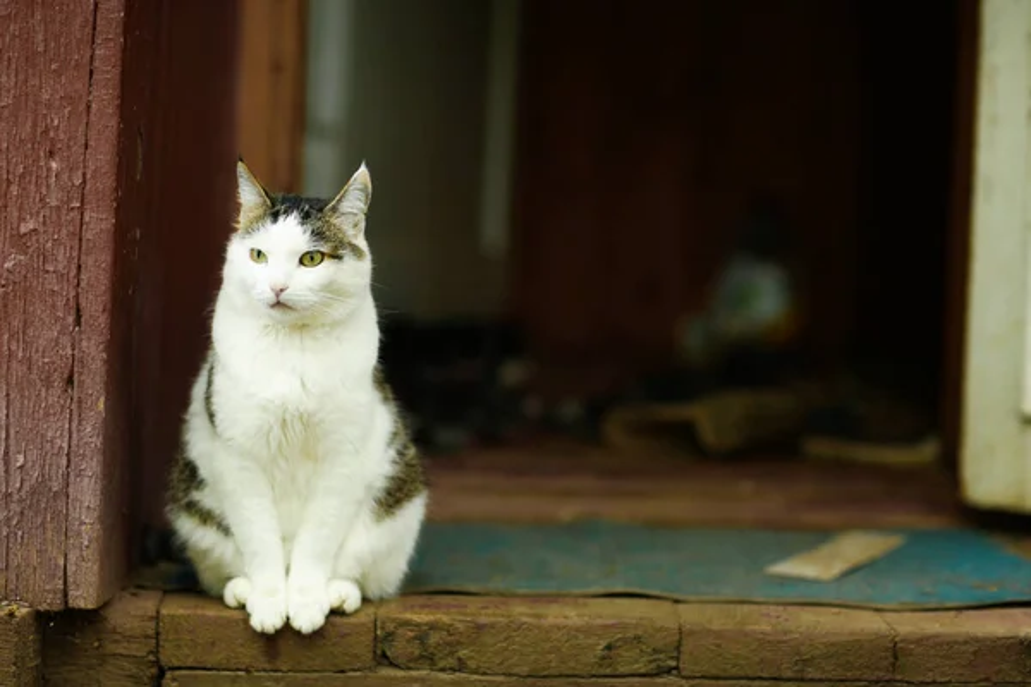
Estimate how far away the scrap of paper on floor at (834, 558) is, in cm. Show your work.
Opposite edges: (763, 570), (905, 537)
Physical size ≈ 37.5 cm
Size in pixels = √((905 - 763)² + (570 - 537)²) = 146 px
Focal length ≈ 1220 px
Depth = focal length × physical size / size in pixels = 1220 × 37.5 / 146 = 313.4 cm
